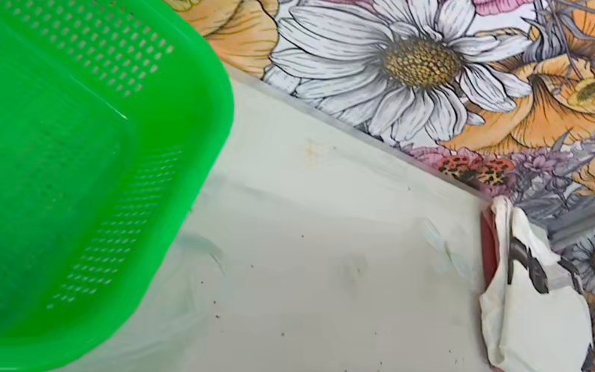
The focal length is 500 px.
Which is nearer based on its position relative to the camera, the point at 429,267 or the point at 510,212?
the point at 429,267

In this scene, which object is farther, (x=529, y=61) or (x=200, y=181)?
(x=529, y=61)

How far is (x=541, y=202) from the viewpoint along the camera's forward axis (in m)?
0.903

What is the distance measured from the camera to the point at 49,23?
0.443m

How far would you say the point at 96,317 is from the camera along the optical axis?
12.42 inches

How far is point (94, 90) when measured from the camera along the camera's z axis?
18.45 inches

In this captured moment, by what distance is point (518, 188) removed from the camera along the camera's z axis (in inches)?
33.81

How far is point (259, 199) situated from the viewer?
53.9cm

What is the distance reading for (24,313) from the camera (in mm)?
379

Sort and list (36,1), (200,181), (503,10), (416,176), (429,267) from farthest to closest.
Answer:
(416,176)
(429,267)
(503,10)
(36,1)
(200,181)

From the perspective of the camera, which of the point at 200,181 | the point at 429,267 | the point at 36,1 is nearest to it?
the point at 200,181

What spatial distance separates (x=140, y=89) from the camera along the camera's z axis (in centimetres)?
46.4

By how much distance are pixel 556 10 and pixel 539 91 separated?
0.140m

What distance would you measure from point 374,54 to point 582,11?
0.251 m

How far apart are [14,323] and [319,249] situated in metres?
0.274

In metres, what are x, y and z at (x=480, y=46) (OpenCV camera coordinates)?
(0.223, -0.160, 0.575)

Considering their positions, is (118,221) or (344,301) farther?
(344,301)

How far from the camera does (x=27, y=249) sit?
40.0 cm

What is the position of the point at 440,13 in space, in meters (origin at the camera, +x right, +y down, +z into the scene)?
(0.161, -0.183, 0.539)

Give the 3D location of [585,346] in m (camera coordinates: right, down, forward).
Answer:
(0.442, 0.232, 0.718)

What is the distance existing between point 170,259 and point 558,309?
1.860 feet

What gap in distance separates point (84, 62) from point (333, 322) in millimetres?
318

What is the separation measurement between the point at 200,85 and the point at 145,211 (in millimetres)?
111
